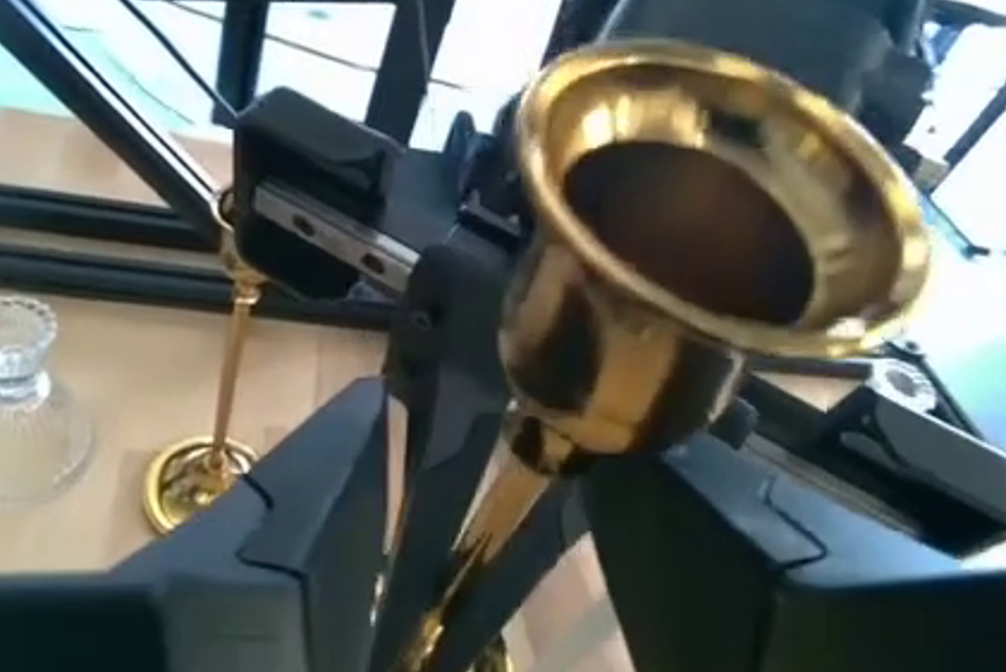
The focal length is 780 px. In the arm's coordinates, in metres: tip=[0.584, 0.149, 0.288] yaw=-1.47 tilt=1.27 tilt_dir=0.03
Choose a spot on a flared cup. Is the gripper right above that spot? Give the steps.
Flared cup: at (720, 202)
Where the gripper would land: (494, 404)
Gap right in the picture ≈ 0.011 m
Gap up in the picture ≈ -0.006 m, after correcting for the viewing angle (in raw pixels, the point is above the landing spot)
Picture right, in the arm's axes = (cos(yaw), sin(yaw)) = (cos(-1.47), sin(-1.47)) = (0.101, -0.995)
Picture up, in the arm's axes = (-sin(yaw), cos(yaw)) = (0.995, 0.101)
Move = gap right · picture right + gap up · picture up = 0.011 · (0.101, -0.995) + (-0.006) · (0.995, 0.101) = (-0.005, -0.012) m
New position = tip + move = (0.584, 0.149) + (-0.005, -0.012) = (0.579, 0.137) m
Distance to move = √((-0.005)² + (-0.012)²) = 0.013 m
Lined up (within 0.02 m)? 0.013 < 0.02, so yes
